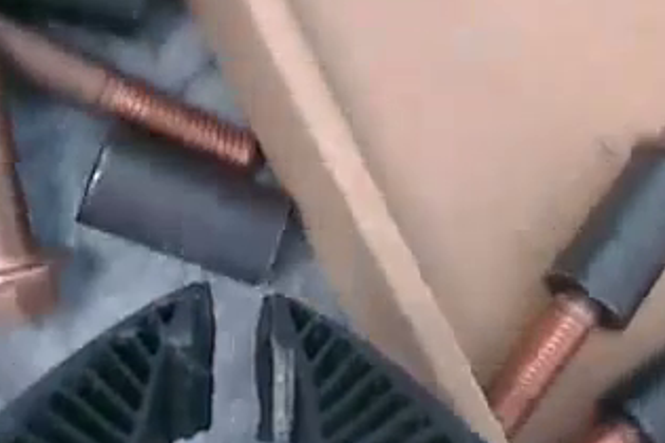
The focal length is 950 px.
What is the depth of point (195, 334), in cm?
11.9
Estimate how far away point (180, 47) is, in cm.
18.7
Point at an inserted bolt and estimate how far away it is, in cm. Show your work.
Position in the image: (630, 237)
Endpoints: (565, 249), (640, 304)
Apparent span = sqrt((640 - 565)^2 + (304 - 249)^2) = 93 px
Physical span ≈ 1.8 cm
Depth = focal length * physical span / apparent span = 950 * 1.8 / 93 = 18.4 cm
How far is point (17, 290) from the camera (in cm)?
16.0
